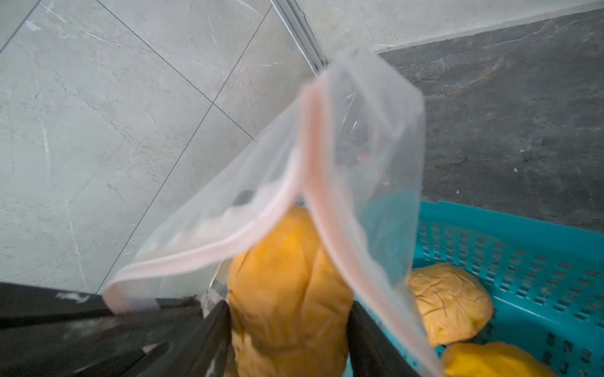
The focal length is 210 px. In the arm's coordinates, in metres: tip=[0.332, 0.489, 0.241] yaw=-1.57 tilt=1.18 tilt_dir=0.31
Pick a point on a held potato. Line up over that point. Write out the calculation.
Held potato: at (288, 260)
Going straight down, the gripper lands at: (292, 309)
Error right in the image ≈ 0.014 m
Error up in the image ≈ 0.012 m
Image right, in the arm's axes = (cos(yaw), sin(yaw)) = (cos(-1.57), sin(-1.57)) = (0.001, -1.000)
Image up, in the arm's axes = (-sin(yaw), cos(yaw)) = (1.000, 0.001)
Move = error right · image right + error up · image up = 0.014 · (0.001, -1.000) + 0.012 · (1.000, 0.001) = (0.012, -0.014) m
New position = tip + move = (0.332, 0.489) + (0.012, -0.014) = (0.344, 0.475) m
Length of the move = √(0.012² + (-0.014)²) = 0.018 m
Lined up already (within 0.02 m)? 0.018 < 0.02, so yes
